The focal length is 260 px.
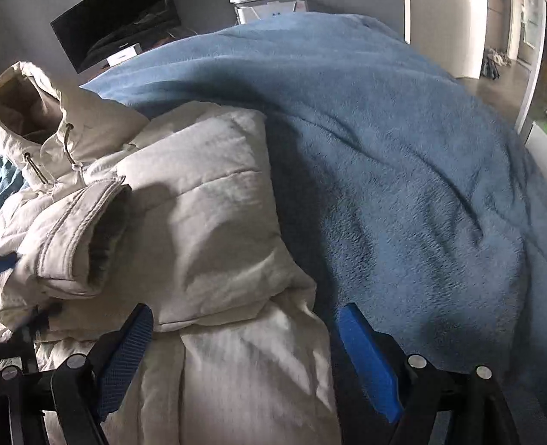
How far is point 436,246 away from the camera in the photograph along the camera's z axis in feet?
0.61

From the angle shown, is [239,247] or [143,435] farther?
[239,247]

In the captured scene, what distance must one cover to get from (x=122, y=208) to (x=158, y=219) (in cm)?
4.0

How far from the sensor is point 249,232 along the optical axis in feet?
0.66

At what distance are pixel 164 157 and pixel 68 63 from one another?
6.021 feet

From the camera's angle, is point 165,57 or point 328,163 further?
point 165,57

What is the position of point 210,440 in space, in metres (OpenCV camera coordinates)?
(-0.032, 0.118, 0.105)

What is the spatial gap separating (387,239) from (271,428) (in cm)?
16.0

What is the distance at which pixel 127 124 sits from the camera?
304 mm

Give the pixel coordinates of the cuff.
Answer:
(86, 238)

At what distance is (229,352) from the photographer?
146 millimetres

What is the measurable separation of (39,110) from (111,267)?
362mm

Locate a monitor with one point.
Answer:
[120, 14]

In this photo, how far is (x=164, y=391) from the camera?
13.5 cm

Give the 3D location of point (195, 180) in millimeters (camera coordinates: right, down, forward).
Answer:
(-69, -38, 227)

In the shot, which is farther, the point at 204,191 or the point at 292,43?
the point at 292,43

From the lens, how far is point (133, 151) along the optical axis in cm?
29.0

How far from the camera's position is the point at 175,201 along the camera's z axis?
21.0cm

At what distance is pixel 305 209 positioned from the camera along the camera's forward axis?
0.776ft
